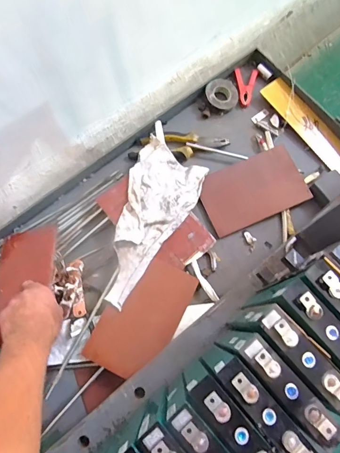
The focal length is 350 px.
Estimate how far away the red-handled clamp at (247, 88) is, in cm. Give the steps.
Opposite edges: (251, 70), (250, 104)
True size ≈ 7.9 cm
Apparent size = √((251 - 250)² + (104 - 70)²) = 34 px
Distance from the camera = focal length · true size / apparent size = 350 · 7.9 / 34 = 81.3 cm
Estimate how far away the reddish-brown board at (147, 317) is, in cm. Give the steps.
Opposite edges: (172, 264), (111, 372)
True size ≈ 22.7 cm
Apparent size = √((172 - 111)² + (372 - 264)²) = 124 px
Distance from the camera = focal length · true size / apparent size = 350 · 22.7 / 124 = 64.1 cm
